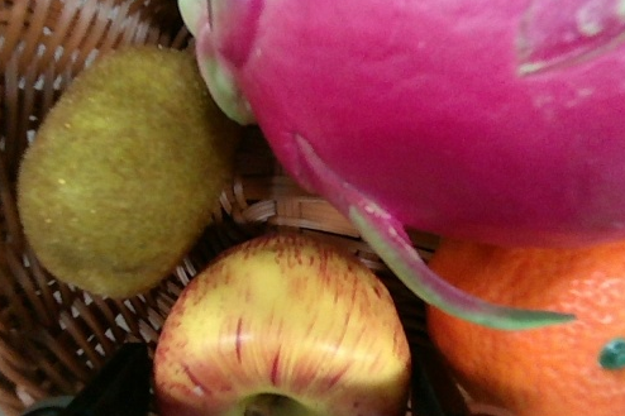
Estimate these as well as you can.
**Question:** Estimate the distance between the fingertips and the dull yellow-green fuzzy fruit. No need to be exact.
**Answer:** 94 millimeters.

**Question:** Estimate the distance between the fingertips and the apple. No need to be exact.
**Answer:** 54 millimeters.

